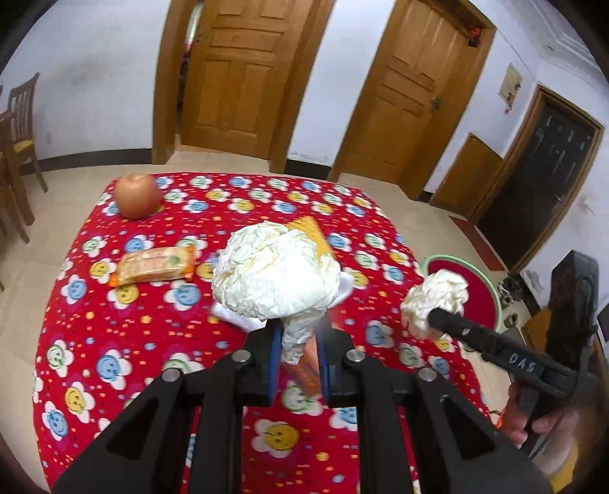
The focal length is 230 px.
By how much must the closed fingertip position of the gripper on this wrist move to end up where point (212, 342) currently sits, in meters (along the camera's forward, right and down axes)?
(0.070, -0.085, 0.052)

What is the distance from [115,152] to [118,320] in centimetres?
171.9

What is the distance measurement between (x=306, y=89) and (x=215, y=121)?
0.753 meters

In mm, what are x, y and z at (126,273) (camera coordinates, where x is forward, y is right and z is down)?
(199, -188, 23)

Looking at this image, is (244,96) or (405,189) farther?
(405,189)

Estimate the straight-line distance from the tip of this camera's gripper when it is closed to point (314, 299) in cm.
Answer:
3.9

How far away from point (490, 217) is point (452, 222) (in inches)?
26.56

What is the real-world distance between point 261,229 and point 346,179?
75.40 inches

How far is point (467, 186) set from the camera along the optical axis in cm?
196.8

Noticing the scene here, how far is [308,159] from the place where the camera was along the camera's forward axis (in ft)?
5.262

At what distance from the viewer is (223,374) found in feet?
0.216

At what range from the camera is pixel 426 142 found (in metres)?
1.766

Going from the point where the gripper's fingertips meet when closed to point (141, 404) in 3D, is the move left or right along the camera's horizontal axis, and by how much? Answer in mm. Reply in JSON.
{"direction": "left", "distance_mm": 49}

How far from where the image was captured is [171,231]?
0.923 feet

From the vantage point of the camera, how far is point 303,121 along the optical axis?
1380 millimetres

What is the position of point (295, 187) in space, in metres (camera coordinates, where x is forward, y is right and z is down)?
(0.443, -0.012, -0.124)

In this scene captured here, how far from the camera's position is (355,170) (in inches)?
77.62

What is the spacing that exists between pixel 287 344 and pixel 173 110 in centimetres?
179.9

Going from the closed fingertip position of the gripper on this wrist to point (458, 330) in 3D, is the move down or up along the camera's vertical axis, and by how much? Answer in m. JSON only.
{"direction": "down", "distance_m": 0.025}

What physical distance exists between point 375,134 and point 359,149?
198 mm

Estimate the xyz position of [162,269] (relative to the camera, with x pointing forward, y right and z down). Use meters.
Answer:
(0.217, -0.148, 0.020)

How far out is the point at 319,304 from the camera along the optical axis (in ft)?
0.327

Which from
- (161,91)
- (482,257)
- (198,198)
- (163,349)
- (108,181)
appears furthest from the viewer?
(482,257)

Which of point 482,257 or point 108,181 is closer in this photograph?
point 108,181

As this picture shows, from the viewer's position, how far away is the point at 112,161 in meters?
1.210

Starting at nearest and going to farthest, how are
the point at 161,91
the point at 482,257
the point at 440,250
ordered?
the point at 161,91, the point at 440,250, the point at 482,257

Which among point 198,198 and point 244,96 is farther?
point 244,96
